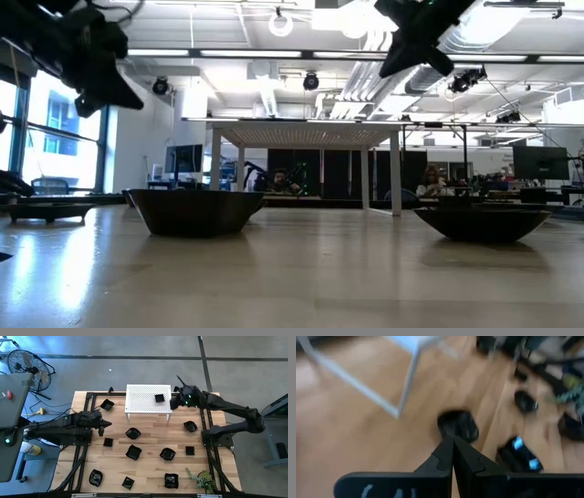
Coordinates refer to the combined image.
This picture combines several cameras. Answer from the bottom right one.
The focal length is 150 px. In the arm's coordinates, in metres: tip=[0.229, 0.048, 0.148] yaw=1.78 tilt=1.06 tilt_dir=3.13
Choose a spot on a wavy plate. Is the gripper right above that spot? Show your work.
Wavy plate: pixel (457, 424)
Where the gripper would land: (412, 487)
Offset right in the picture ~ 0.068 m
Offset up in the picture ~ 0.113 m
Picture right, in the arm's axes = (cos(yaw), sin(yaw)) = (cos(1.78), sin(1.78)) = (-0.208, 0.978)
Picture up, in the arm's axes = (-sin(yaw), cos(yaw)) = (-0.978, -0.208)
Move = offset right * picture right + offset up * picture up = 0.068 * (-0.208, 0.978) + 0.113 * (-0.978, -0.208) = (-0.125, 0.043) m
Goal = tip + move = (0.229, 0.048) + (-0.125, 0.043) = (0.104, 0.091) m
Length of the move = sqrt((-0.125)**2 + 0.043**2) = 0.132 m
Lined up (within 0.02 m)? 0.132 >= 0.02, so no
